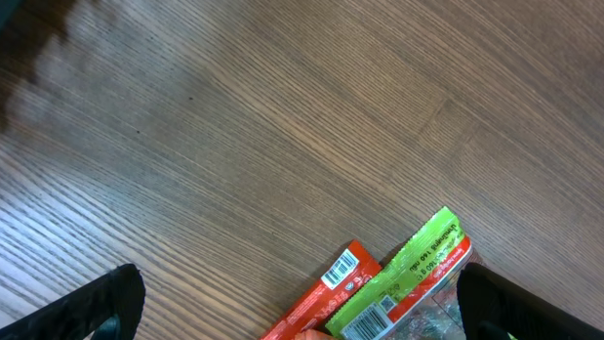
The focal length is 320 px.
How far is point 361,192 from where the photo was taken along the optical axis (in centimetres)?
25.9

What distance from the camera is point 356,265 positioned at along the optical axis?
10.28 inches

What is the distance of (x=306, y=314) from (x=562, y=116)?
0.905 ft

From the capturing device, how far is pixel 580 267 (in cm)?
29.2

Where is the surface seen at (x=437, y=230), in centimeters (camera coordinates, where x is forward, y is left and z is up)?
(26.7, -11.5, -5.1)

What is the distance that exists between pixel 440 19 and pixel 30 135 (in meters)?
0.320

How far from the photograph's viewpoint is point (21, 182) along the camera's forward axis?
231mm

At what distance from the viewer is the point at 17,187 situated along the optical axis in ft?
0.757

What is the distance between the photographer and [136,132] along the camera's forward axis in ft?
0.768

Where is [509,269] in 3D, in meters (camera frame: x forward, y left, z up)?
(0.285, -0.189, -0.090)

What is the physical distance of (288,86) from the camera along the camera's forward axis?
24.2 centimetres

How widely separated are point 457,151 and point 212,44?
21.3 centimetres

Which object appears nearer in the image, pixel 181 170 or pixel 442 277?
pixel 181 170

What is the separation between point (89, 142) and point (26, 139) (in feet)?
0.139

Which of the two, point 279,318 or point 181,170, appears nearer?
point 181,170

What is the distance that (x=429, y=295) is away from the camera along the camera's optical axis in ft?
0.901

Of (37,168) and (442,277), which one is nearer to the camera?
(37,168)

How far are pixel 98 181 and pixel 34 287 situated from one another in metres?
0.099

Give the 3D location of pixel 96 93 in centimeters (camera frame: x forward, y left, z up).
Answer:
(22.8, 14.9, 5.5)

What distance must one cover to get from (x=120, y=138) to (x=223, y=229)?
10.3 centimetres

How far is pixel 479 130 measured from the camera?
26.3 cm
